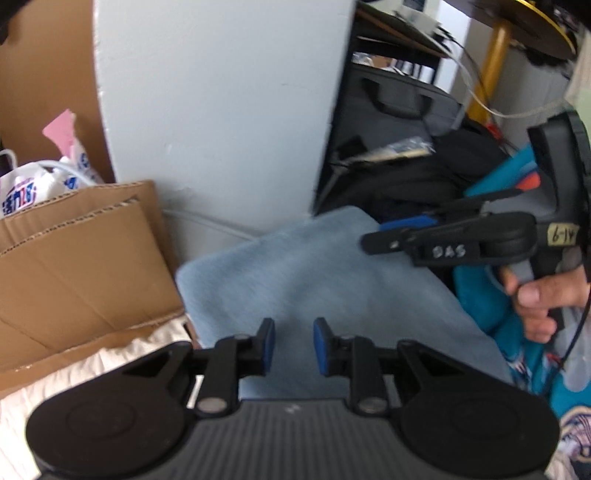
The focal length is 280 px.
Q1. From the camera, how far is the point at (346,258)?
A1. 23.6 cm

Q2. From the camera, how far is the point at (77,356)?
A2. 25.3 cm

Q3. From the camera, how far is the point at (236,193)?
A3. 27.9 cm

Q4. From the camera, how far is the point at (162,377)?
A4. 6.8 cm

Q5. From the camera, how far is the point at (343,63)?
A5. 23.2 cm

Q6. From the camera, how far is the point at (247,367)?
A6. 9.6 cm

